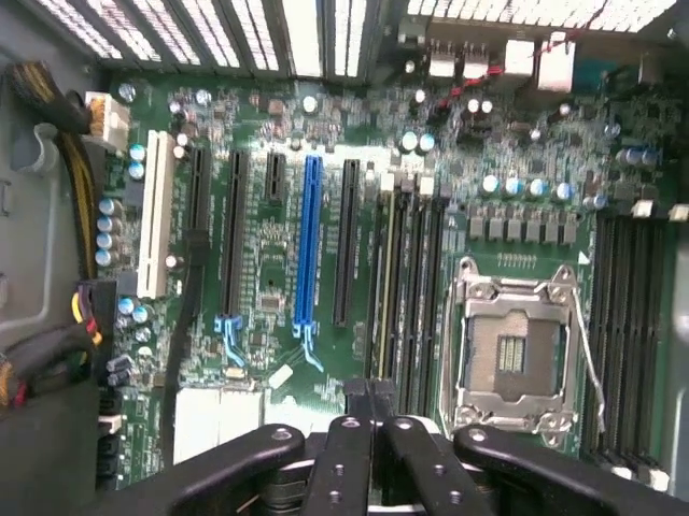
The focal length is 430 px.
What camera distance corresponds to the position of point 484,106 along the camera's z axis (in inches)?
8.89

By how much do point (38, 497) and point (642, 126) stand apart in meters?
0.349

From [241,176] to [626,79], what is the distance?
0.216 meters

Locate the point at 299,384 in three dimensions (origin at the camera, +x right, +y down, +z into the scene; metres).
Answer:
(-0.024, 0.067, 0.234)

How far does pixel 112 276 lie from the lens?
0.232 metres

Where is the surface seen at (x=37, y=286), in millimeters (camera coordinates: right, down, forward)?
(-144, 11, 197)

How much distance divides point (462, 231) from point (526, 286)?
0.047m

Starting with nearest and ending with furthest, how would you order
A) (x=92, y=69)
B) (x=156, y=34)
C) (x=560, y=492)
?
(x=560, y=492) < (x=156, y=34) < (x=92, y=69)

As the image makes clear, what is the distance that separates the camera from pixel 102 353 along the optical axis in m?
0.221

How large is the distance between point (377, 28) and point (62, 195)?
171 mm

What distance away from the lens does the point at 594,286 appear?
0.237m

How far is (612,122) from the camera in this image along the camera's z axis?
24.0cm

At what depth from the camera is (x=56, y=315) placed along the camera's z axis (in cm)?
21.2

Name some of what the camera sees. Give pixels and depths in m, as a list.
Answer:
- slim green ram (383, 280): 0.233 m
- empty processor socket (512, 349): 0.235 m

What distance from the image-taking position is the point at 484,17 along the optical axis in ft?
0.652

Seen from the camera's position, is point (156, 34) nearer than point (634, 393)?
Yes

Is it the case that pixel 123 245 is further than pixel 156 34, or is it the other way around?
pixel 123 245

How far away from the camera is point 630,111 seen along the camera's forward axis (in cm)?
24.0
